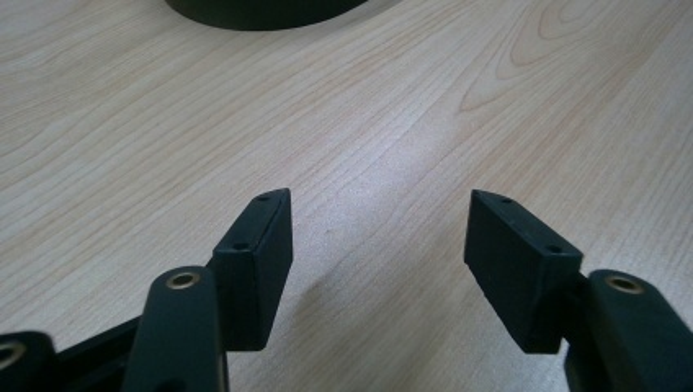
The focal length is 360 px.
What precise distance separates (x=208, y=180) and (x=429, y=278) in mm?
93

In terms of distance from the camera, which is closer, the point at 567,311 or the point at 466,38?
the point at 567,311

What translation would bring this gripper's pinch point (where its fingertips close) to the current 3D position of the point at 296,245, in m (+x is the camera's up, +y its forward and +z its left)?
(-0.010, 0.014, 0.028)

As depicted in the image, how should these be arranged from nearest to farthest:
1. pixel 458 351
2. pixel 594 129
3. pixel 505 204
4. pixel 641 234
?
1. pixel 505 204
2. pixel 458 351
3. pixel 641 234
4. pixel 594 129

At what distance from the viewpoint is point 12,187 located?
14.2 cm

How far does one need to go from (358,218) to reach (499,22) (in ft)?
0.494

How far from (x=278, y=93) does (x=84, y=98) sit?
0.094m

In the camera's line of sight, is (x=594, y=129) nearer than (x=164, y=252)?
No

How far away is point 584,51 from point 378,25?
0.360 ft

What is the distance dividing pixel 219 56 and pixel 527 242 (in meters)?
0.175

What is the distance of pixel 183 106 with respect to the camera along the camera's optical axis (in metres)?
0.166

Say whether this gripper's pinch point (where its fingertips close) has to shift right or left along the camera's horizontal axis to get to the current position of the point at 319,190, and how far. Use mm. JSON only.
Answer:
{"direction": "left", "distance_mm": 20}

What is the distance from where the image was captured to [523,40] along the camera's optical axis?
7.50 inches

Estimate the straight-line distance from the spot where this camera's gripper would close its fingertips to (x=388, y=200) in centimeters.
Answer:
2.6

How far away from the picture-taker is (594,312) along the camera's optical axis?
61mm

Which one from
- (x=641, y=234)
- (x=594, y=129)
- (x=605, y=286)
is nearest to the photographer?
(x=605, y=286)

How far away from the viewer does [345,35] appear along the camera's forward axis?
0.195 meters

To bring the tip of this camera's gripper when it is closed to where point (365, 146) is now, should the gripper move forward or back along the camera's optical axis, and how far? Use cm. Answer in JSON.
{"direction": "forward", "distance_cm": 3.9}

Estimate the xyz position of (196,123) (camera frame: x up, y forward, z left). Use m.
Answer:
(0.033, 0.160, 0.068)

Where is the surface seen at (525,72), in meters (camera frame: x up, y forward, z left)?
(0.062, 0.177, -0.089)

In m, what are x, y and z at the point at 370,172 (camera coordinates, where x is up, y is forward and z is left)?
(0.010, 0.145, -0.009)

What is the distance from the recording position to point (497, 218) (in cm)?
8.3

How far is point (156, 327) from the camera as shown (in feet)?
0.179

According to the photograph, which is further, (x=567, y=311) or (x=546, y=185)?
(x=546, y=185)

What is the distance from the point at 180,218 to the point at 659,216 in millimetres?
180

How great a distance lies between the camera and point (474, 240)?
0.307ft

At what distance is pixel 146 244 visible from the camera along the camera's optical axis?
0.128 m
